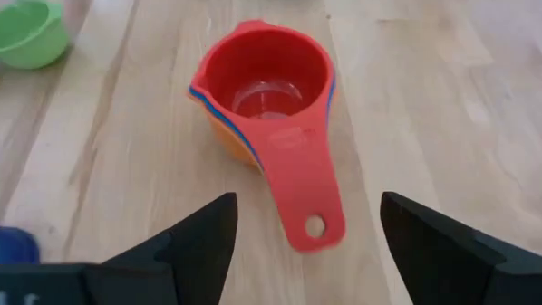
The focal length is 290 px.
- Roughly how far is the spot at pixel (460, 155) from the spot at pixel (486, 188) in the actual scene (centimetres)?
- I get 2.8 centimetres.
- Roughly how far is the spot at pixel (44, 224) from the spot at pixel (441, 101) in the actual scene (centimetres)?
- I get 29.5 centimetres.
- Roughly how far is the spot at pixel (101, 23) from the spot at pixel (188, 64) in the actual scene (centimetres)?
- I get 10.4 centimetres.
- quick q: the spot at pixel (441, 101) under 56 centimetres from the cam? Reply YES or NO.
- YES.
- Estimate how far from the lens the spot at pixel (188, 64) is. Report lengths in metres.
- Roughly 0.252 metres.
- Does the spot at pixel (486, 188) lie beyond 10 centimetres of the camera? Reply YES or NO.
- YES.
